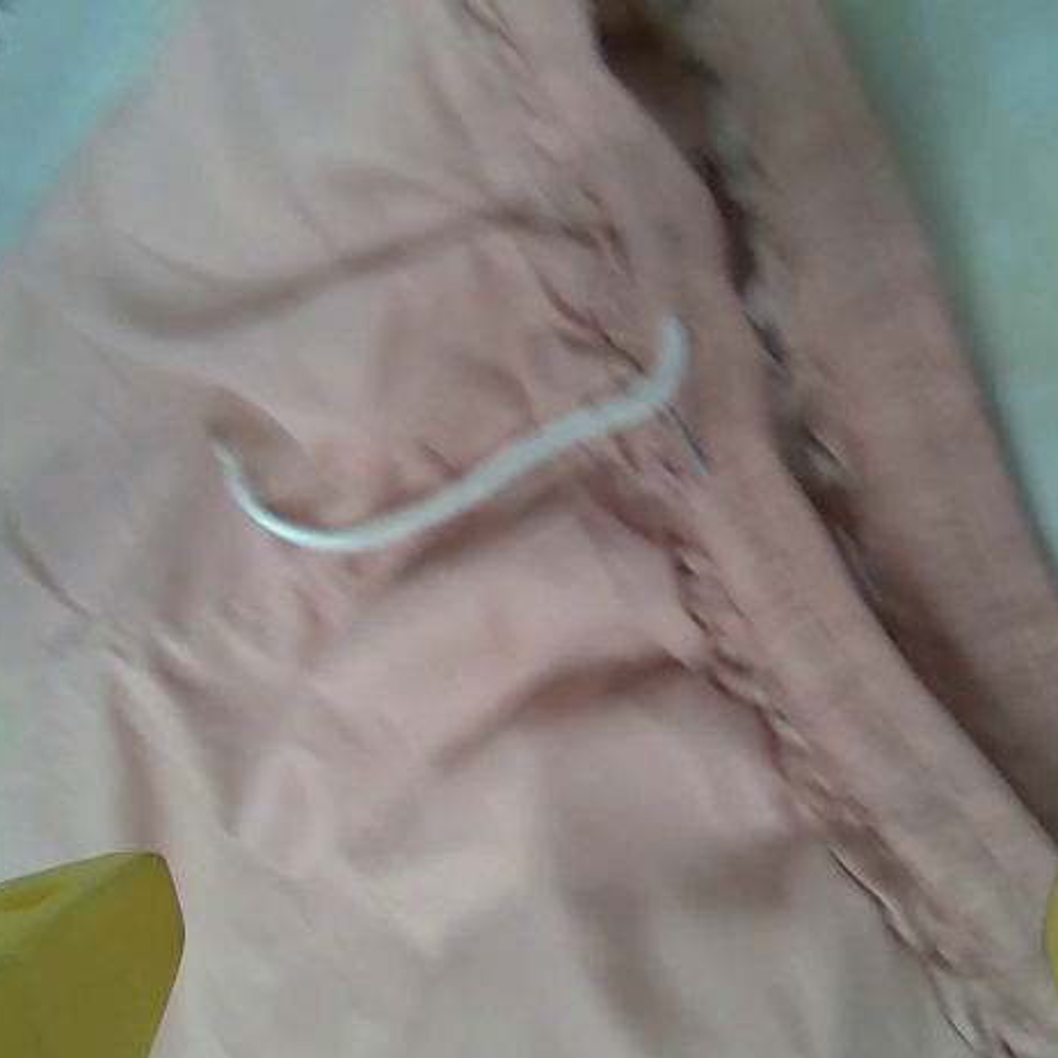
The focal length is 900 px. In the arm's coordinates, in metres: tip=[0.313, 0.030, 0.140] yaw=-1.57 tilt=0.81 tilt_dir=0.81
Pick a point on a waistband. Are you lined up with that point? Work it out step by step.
Waistband: pixel (791, 663)
Going straight down, the gripper lands at: (936, 765)
Gap right in the image ≈ -0.030 m
Gap up in the image ≈ 0.020 m
Image right, in the arm's axes = (cos(yaw), sin(yaw)) = (cos(-1.57), sin(-1.57)) = (0.001, -1.000)
Image up, in the arm's axes = (-sin(yaw), cos(yaw)) = (1.000, 0.001)
Move = gap right * image right + gap up * image up = -0.030 * (0.001, -1.000) + 0.020 * (1.000, 0.001) = (0.020, 0.030) m
Goal = tip + move = (0.313, 0.030) + (0.020, 0.030) = (0.333, 0.060) m
Distance to move = sqrt(0.020^2 + 0.030^2) = 0.036 m
Lined up (within 0.02 m)? 0.036 >= 0.02, so no
